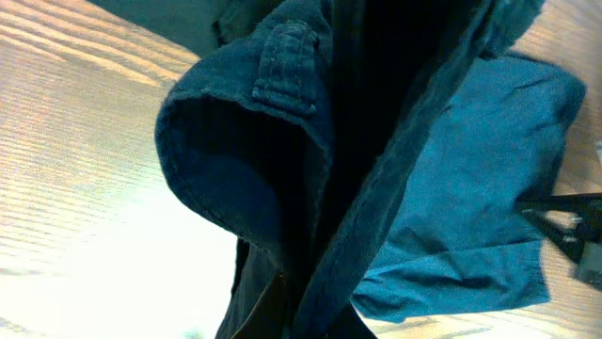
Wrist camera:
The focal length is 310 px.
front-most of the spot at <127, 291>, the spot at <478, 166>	the spot at <127, 291>
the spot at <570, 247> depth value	11.7 inches
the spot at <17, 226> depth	10.3 inches
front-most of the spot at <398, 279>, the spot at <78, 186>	the spot at <78, 186>
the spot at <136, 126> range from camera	10.6 inches
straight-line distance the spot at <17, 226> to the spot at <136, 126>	5.2 inches
